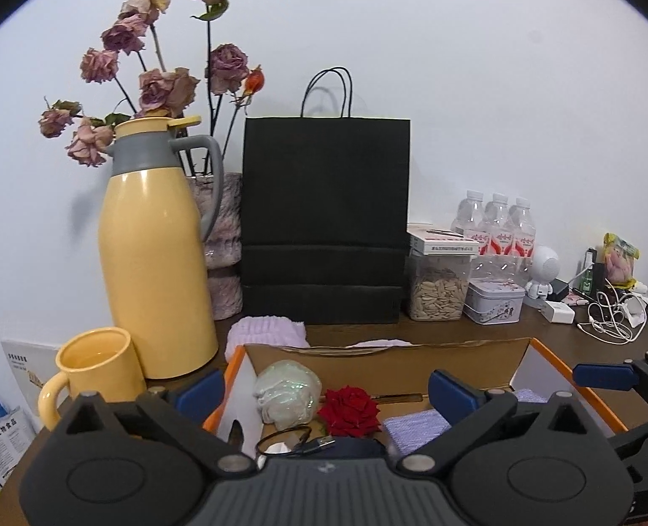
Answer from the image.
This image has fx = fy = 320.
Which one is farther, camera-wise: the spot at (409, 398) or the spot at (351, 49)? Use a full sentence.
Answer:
Of the spot at (409, 398) and the spot at (351, 49), the one with the larger depth is the spot at (351, 49).
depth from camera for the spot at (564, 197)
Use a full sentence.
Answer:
From the lens, the spot at (564, 197) is about 0.570 m away.
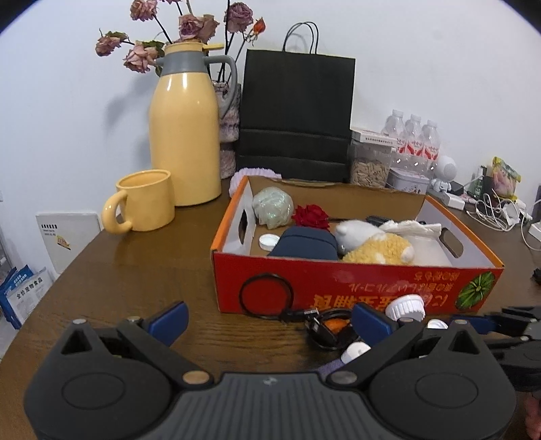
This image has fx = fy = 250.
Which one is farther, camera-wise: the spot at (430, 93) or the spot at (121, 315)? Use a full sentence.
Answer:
Of the spot at (430, 93) and the spot at (121, 315), the one with the larger depth is the spot at (430, 93).
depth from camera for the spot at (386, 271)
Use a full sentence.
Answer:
From the lens, the spot at (386, 271) is about 0.198 m away.
